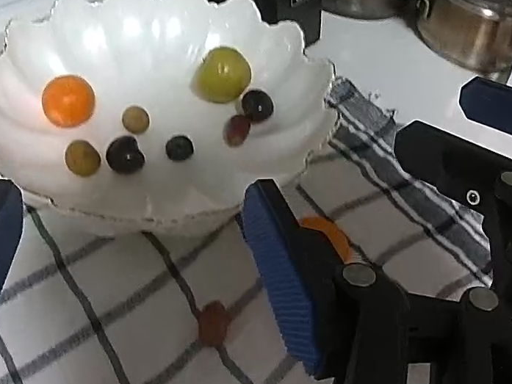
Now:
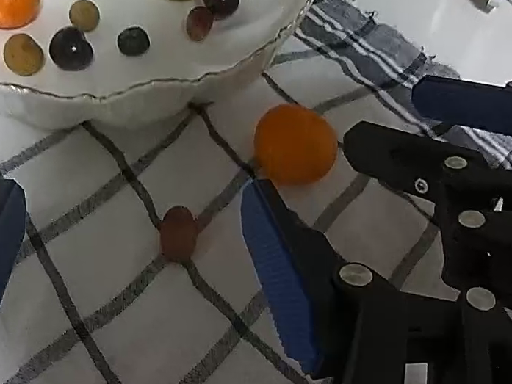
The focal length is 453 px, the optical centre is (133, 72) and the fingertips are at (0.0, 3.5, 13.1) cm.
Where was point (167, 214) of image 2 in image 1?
[205, 307]
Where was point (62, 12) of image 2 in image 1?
[116, 115]
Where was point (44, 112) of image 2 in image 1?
[101, 213]
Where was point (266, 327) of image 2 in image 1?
out of view
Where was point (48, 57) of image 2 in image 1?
[104, 161]
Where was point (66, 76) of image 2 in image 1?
[120, 179]
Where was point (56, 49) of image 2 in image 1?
[112, 155]
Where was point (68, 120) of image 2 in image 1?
[122, 221]
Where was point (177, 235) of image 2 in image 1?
[212, 325]
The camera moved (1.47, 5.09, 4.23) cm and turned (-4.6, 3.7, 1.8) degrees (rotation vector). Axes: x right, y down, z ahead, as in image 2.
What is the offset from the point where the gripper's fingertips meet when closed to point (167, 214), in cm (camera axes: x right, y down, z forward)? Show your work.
In image 1: (205, 307)
Lens distortion: too large to triangulate
Depth by eye ≈ 21.2 cm
Right of the camera ≈ 1.7 cm
Down from the camera ≈ 6.9 cm
Offset = (right, down, depth) − fingertips = (1.7, 6.9, 21.2) − (0.0, 3.5, 13.1) = (1.7, 3.4, 8.1) cm
If I closed now, would that point be between the fingertips? no
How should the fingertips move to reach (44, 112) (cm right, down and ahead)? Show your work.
In image 1: (101, 213)
Lens distortion: too large to triangulate
Depth by eye ≈ 21.6 cm
Right of the camera = (x − centre x) × depth ÷ focal length = (44 − 133) × 21.6 ÷ 453 = -4.2 cm
Down from the camera = (y − centre y) × depth ÷ focal length = (112 − 72) × 21.6 ÷ 453 = 1.9 cm
Offset = (right, down, depth) − fingertips = (-4.2, 1.9, 21.6) − (0.0, 3.5, 13.1) = (-4.2, -1.6, 8.5) cm
If I closed now, would that point be between the fingertips? no
